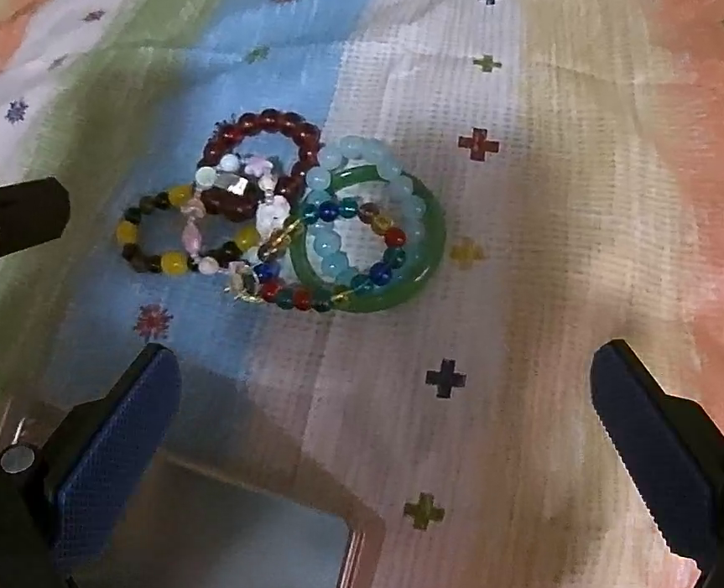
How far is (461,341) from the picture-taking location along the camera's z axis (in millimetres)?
214

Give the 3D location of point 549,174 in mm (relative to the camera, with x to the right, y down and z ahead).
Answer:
(90, -56, 233)

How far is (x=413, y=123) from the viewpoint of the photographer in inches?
10.10

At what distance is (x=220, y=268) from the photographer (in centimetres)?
24.4

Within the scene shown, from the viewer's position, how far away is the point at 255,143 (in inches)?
10.63

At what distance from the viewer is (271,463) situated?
8.37 inches

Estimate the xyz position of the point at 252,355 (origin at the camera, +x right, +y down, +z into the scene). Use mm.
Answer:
(-49, 28, 230)

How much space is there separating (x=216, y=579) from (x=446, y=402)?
125 millimetres

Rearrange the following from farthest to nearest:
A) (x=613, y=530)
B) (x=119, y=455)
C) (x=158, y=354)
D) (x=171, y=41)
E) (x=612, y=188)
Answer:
(x=171, y=41)
(x=612, y=188)
(x=613, y=530)
(x=158, y=354)
(x=119, y=455)

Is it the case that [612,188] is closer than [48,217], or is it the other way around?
[48,217]

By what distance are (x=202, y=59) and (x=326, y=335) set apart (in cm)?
20.6

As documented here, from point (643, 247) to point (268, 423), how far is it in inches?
7.34

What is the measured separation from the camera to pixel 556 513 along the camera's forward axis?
0.183 meters

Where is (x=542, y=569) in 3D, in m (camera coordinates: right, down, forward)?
(0.068, 0.112, 0.175)

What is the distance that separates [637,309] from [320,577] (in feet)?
0.575

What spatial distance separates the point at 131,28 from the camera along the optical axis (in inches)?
13.07

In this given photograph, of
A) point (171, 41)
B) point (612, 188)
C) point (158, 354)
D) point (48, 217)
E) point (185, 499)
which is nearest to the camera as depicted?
point (158, 354)

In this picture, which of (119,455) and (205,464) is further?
(205,464)

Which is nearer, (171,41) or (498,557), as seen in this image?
(498,557)

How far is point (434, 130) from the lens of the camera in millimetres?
253

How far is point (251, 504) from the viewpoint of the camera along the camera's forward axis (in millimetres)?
199

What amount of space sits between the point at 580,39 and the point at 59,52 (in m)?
0.393

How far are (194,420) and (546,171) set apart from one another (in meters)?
0.203
